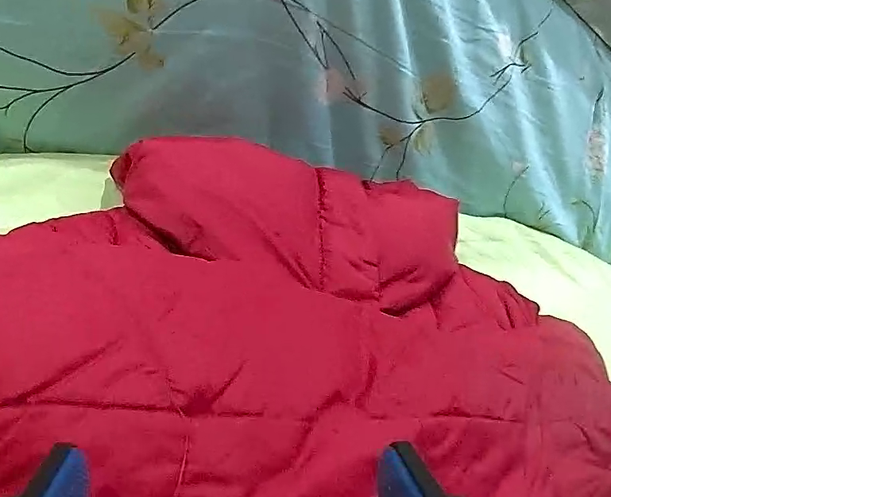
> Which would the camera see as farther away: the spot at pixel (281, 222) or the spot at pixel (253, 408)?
spot at pixel (281, 222)
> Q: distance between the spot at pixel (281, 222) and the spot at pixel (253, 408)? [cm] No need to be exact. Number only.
16
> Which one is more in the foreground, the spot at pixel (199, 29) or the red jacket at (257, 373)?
red jacket at (257, 373)
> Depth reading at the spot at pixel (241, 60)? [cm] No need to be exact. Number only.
35
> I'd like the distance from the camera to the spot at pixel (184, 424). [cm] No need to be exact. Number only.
16
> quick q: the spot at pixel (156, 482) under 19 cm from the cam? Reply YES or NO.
YES
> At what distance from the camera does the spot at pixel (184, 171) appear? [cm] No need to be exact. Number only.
30
